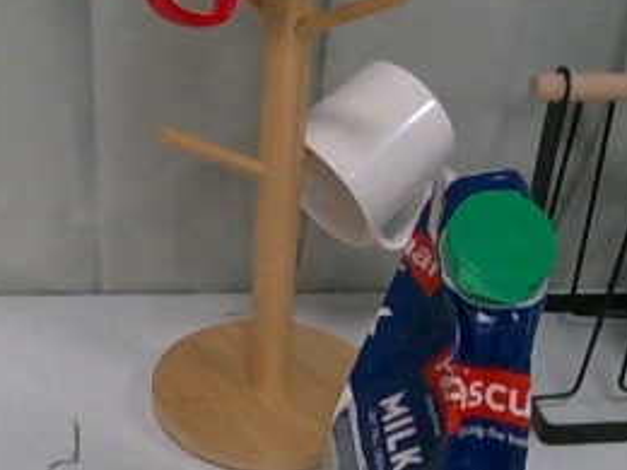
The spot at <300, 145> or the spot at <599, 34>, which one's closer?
the spot at <300, 145>

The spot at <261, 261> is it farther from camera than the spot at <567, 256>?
no

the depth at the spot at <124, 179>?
about 544 millimeters

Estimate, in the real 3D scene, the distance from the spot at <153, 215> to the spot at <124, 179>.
about 32 millimeters

